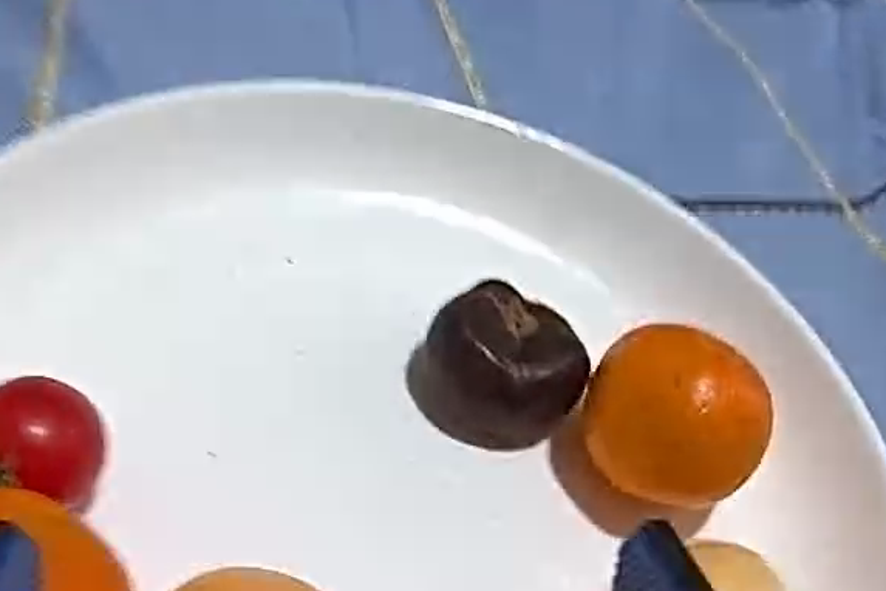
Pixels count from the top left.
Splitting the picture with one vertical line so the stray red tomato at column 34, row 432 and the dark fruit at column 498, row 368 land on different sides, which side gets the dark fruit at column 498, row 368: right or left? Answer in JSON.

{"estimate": "right"}

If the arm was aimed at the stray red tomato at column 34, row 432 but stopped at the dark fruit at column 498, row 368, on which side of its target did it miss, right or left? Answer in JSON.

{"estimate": "right"}

